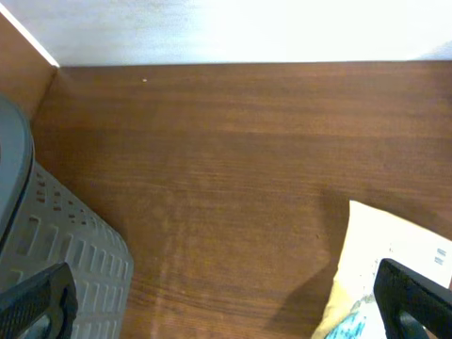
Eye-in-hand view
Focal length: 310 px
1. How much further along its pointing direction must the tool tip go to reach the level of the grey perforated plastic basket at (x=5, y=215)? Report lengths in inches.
2.8in
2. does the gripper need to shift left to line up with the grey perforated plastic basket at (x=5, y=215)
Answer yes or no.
yes
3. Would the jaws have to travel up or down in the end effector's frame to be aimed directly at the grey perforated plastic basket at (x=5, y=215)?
down
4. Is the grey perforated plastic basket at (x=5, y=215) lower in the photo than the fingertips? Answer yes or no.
no
